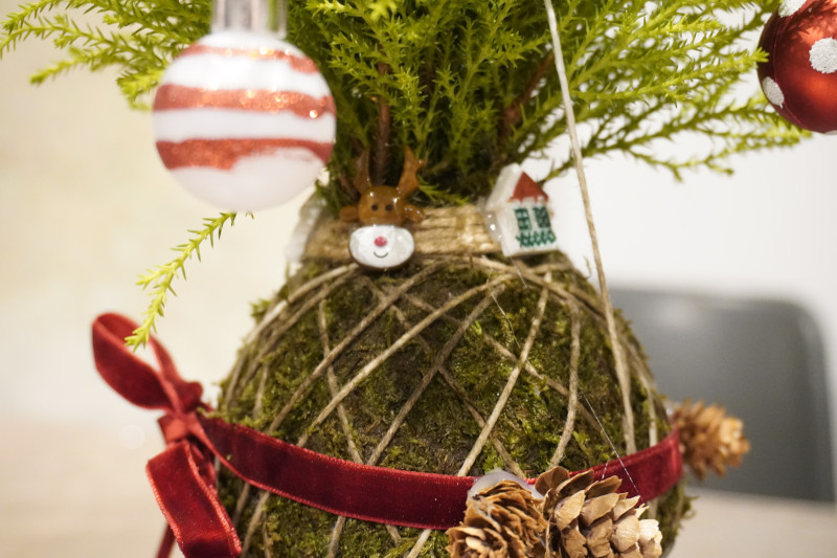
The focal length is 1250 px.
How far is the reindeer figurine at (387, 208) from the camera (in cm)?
28.8
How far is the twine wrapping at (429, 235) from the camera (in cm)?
32.2
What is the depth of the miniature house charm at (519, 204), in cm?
29.4
